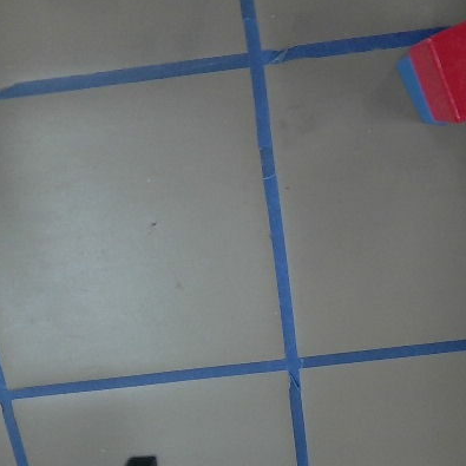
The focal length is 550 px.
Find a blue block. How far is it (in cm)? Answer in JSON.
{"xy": [405, 66], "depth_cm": 36.8}
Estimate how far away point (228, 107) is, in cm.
39.9
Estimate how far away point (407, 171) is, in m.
0.41
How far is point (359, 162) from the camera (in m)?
0.41
